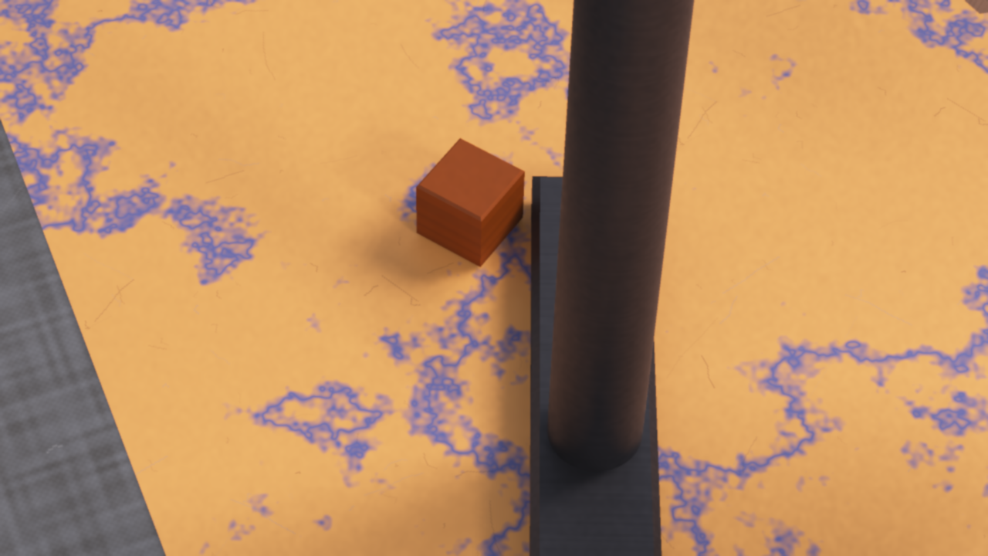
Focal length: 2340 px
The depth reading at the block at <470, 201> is 58.5 centimetres.
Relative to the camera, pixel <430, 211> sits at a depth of 59.2 centimetres.
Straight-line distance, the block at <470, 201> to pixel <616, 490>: 8.7 centimetres.
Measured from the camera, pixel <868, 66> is 64.3 centimetres away.
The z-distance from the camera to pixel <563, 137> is 62.5 centimetres.
